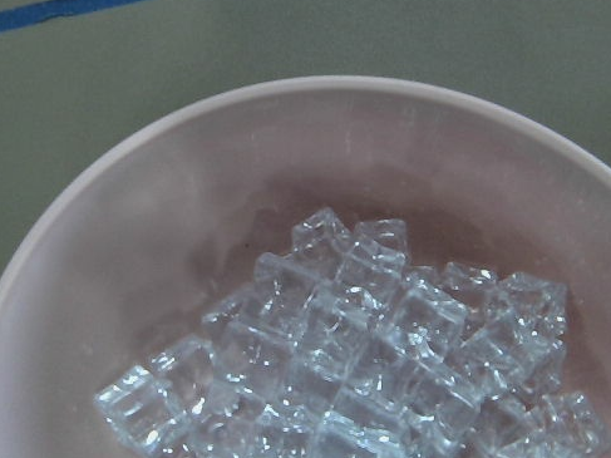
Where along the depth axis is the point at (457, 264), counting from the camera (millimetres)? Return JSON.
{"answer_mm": 208}
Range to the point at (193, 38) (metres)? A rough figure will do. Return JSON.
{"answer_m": 0.25}
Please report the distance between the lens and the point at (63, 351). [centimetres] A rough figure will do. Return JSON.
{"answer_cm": 19}
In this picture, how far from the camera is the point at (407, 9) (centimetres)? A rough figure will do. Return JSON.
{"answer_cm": 24}
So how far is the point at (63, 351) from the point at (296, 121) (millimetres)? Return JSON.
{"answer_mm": 107}
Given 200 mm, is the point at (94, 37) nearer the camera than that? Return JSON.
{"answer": false}
